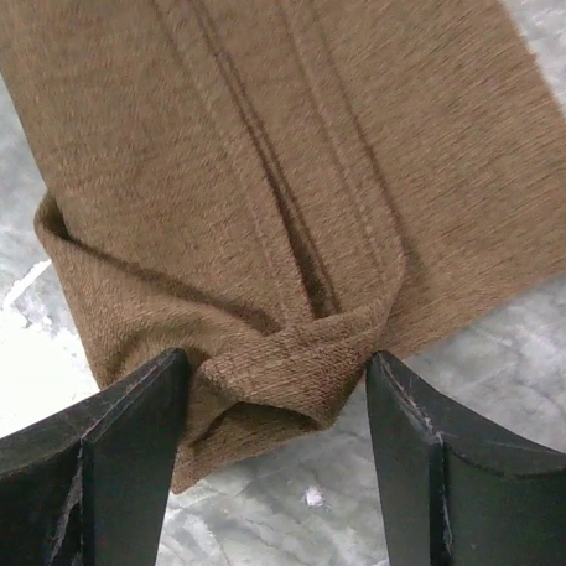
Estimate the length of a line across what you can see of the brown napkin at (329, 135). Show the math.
Actual span ≈ 15.8 cm
Edges: (51, 257), (527, 50)
Span in pixels = √((527 − 51)² + (257 − 50)²) = 519 px
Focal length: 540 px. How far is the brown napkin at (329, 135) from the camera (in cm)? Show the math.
Distance from the camera = focal length × actual span / span in pixels = 540 × 15.8 / 519 = 16.4 cm
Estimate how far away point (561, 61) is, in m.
0.18
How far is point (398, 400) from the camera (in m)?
0.10
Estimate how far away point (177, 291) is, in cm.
16.4
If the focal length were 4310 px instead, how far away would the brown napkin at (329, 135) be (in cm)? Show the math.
Distance from the camera = focal length × actual span / span in pixels = 4310 × 15.8 / 519 = 131.2 cm
